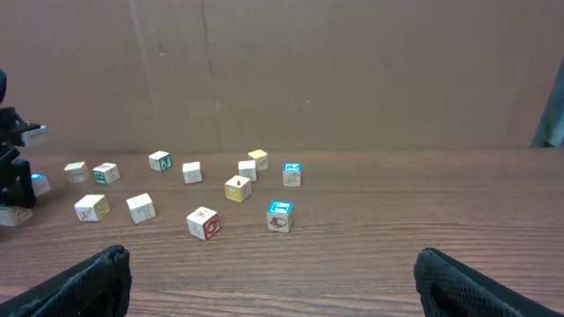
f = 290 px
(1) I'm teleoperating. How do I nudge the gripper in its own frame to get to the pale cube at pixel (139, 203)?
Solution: 21.0 centimetres left, then 16.8 centimetres down, then 28.3 centimetres forward
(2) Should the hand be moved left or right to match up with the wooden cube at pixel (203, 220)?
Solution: left
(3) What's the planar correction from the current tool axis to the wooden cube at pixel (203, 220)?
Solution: 10.2 centimetres left, then 16.1 centimetres down
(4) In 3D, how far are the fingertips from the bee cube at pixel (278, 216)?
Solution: 29.2 centimetres
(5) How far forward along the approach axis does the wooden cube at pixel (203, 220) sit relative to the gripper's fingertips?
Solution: 23.6 centimetres
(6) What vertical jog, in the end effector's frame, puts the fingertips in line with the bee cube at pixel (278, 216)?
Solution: 16.0 centimetres down
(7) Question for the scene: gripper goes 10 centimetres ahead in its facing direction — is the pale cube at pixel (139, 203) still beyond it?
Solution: yes
